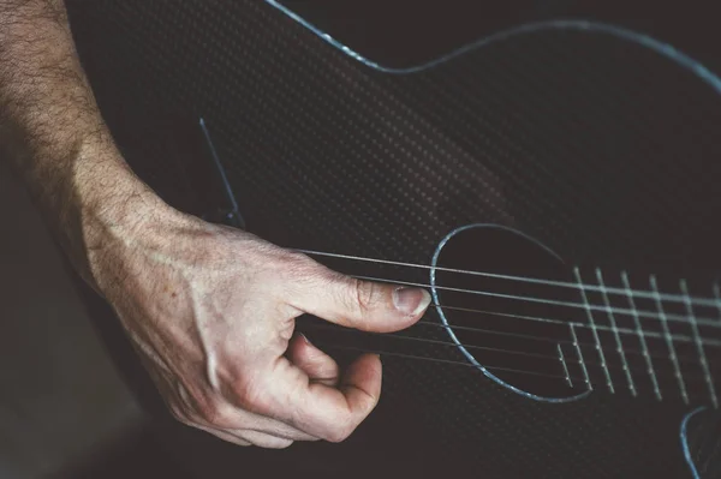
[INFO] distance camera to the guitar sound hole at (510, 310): 59.5 cm
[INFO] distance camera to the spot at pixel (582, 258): 53.0 cm
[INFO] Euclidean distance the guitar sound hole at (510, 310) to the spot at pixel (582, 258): 7.5 cm
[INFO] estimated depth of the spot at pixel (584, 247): 52.8 cm
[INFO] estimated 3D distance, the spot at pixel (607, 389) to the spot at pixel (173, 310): 21.5 cm
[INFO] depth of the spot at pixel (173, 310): 58.3 cm
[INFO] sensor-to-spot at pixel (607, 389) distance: 55.6 cm
